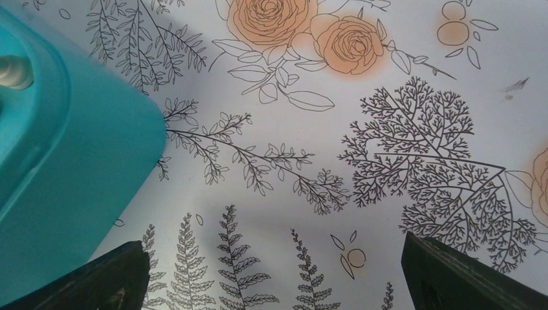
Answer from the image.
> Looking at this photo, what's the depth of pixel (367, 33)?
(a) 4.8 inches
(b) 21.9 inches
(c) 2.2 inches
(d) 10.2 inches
a
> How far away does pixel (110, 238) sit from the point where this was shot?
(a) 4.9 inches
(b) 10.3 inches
a
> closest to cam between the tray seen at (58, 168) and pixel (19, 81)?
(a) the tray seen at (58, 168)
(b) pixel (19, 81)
a
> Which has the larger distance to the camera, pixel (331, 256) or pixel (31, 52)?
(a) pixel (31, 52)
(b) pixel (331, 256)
b
